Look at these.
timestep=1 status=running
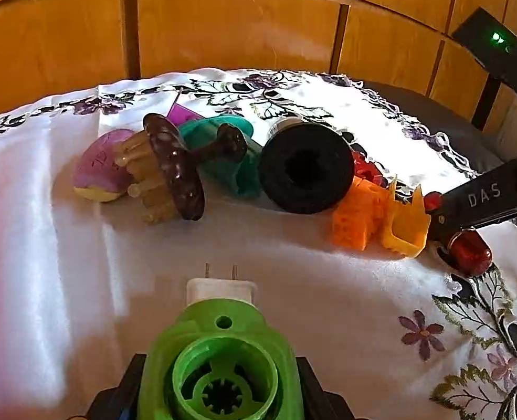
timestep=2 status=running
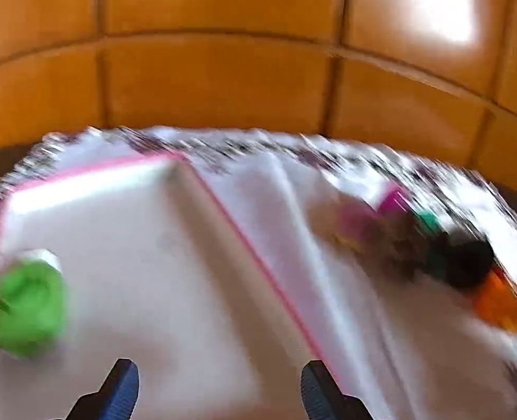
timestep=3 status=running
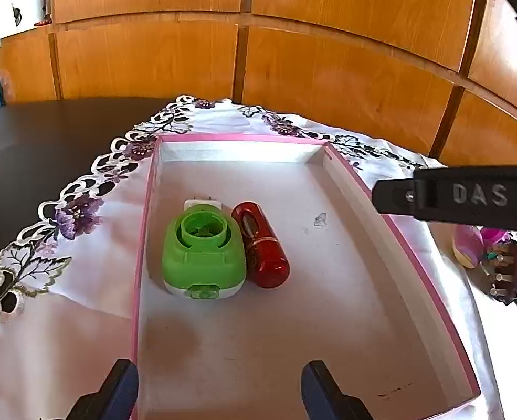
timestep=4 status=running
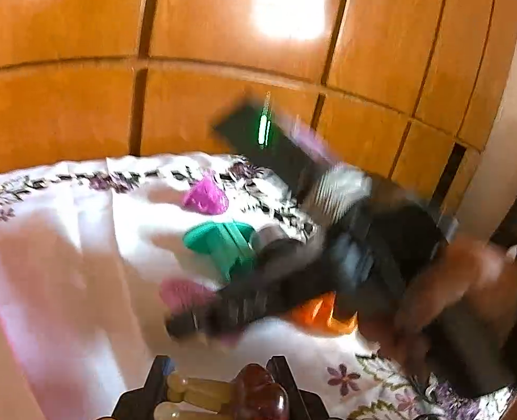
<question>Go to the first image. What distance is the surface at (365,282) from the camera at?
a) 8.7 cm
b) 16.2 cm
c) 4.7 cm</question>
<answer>b</answer>
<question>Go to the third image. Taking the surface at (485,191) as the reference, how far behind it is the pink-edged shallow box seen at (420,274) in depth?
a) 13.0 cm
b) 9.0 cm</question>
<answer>a</answer>
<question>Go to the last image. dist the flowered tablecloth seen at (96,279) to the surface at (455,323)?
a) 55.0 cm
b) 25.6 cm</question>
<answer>b</answer>
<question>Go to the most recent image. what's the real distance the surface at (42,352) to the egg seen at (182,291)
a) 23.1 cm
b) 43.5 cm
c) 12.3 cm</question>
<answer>c</answer>
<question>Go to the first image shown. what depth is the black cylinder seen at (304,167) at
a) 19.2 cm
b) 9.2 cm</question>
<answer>a</answer>
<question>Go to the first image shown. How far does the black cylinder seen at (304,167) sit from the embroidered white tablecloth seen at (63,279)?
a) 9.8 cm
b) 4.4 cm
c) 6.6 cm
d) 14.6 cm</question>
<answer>d</answer>
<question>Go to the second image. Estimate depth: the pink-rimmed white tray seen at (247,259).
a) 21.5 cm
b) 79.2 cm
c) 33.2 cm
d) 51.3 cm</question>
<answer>a</answer>
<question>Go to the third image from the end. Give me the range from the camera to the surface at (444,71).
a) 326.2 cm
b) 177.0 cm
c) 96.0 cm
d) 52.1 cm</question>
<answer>d</answer>
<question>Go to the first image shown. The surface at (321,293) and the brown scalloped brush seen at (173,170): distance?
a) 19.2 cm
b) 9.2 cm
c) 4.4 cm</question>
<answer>b</answer>
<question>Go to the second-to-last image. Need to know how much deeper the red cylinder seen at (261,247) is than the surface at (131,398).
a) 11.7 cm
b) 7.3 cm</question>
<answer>a</answer>
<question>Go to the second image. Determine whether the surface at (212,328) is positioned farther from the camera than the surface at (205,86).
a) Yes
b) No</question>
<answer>b</answer>
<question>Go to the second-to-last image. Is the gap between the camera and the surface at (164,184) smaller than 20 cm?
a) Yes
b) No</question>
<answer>b</answer>
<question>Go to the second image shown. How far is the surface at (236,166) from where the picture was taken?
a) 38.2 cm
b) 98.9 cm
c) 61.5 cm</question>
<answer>a</answer>
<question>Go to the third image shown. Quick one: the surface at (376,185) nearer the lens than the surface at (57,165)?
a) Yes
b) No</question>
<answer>a</answer>
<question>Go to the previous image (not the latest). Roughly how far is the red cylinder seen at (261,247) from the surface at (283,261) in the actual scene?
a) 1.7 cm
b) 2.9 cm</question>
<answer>a</answer>
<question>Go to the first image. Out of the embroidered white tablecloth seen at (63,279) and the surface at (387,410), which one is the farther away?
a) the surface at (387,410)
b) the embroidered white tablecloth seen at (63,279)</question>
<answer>b</answer>
